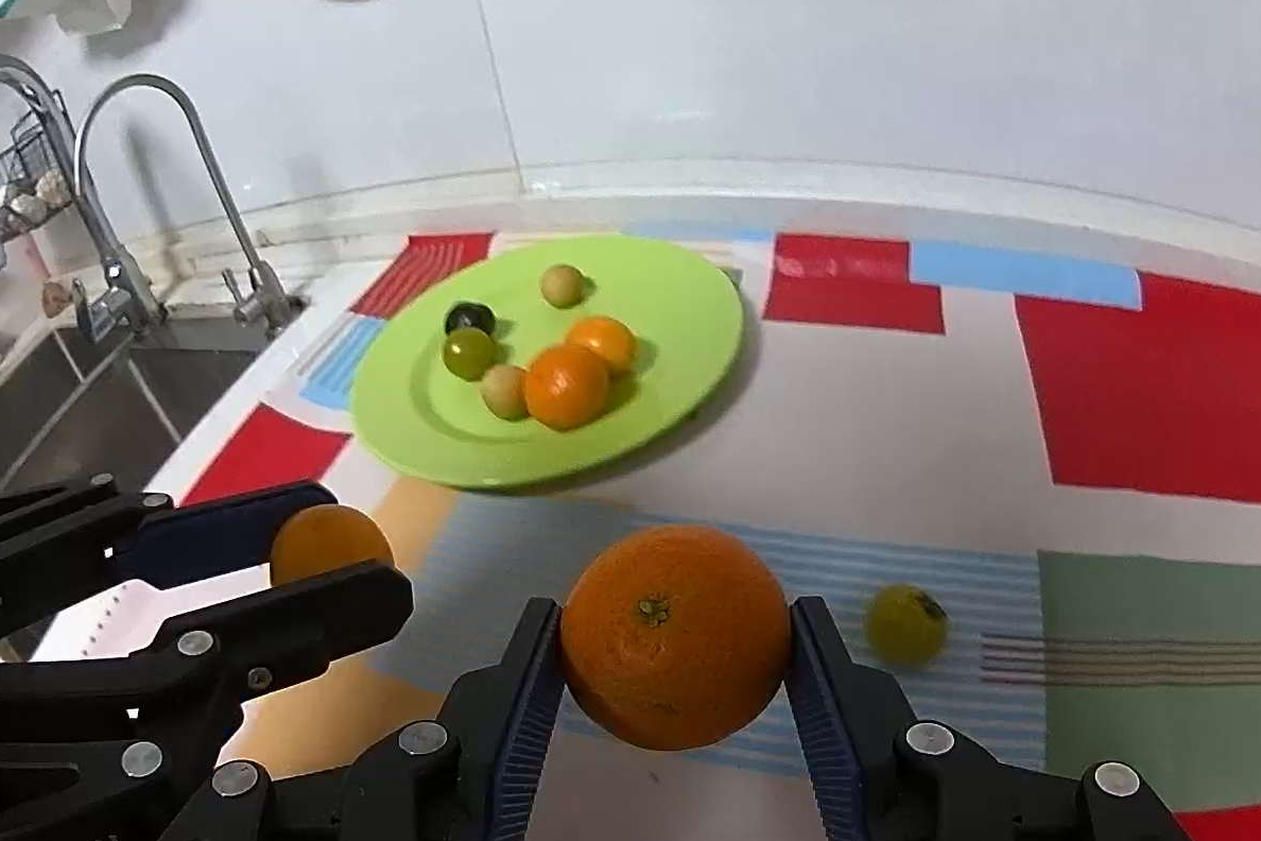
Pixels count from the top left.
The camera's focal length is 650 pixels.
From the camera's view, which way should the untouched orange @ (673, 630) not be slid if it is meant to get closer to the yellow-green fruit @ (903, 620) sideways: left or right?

left

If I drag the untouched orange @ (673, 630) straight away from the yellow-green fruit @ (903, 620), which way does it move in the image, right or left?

left

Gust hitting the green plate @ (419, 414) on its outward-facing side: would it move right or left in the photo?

right

